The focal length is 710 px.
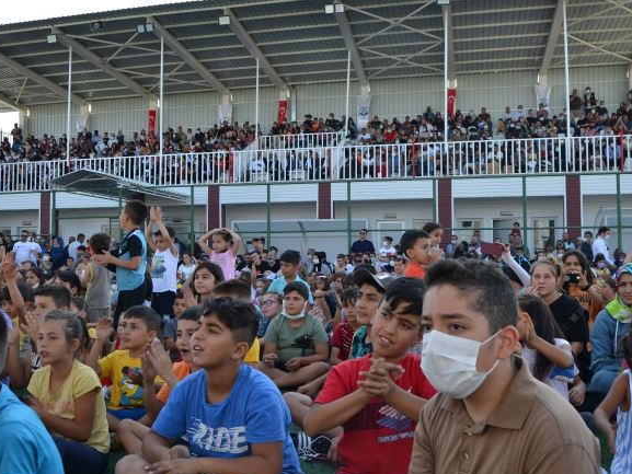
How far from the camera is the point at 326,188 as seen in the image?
18490 mm

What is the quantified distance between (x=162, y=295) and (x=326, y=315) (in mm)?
2165

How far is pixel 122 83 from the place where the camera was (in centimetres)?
2653

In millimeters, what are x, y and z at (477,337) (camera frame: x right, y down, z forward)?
(488, 306, 2187)

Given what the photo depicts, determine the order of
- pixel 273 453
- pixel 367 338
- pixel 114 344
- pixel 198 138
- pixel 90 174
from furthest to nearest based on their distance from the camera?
pixel 198 138 > pixel 90 174 > pixel 114 344 > pixel 367 338 > pixel 273 453

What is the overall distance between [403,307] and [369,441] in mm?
657

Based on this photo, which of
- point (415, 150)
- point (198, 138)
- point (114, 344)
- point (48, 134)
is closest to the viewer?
point (114, 344)

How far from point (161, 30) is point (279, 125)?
212 inches

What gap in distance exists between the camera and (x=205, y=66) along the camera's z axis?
80.2 feet

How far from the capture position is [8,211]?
21.8m

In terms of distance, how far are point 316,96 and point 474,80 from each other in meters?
5.77

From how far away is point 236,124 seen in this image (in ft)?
84.2

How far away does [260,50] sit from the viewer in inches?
896

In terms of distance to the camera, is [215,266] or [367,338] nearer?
[367,338]

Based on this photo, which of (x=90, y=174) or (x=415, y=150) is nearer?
(x=90, y=174)

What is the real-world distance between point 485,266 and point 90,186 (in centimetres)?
1502

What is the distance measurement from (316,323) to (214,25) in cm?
1601

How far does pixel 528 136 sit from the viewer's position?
20038 mm

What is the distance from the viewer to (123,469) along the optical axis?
3.53 metres

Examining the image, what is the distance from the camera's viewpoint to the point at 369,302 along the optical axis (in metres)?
4.66

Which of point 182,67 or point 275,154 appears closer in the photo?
point 275,154

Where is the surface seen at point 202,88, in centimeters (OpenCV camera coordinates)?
(-437, -572, 2703)

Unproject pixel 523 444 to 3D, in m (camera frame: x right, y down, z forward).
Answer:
(0.58, 0.58, 2.02)
